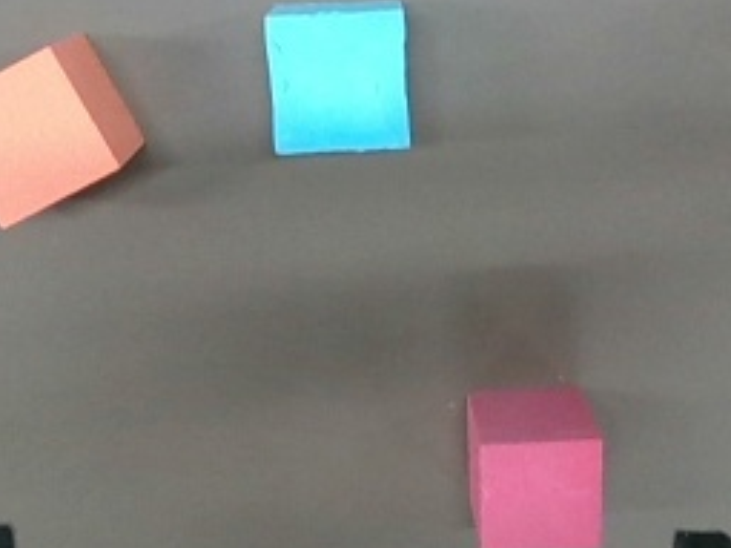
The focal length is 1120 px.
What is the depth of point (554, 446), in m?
0.515
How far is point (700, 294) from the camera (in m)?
0.569
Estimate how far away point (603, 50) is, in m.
0.540
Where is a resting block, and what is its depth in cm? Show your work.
Pixel: (38, 130)
Edge pixels: (7, 70), (74, 193)
Size in the image = sqrt((74 - 7)^2 + (193 - 70)^2) = 140 px
Real size: about 5.9 cm
Depth = focal length * real size / size in the image = 1120 * 5.9 / 140 = 47.2 cm
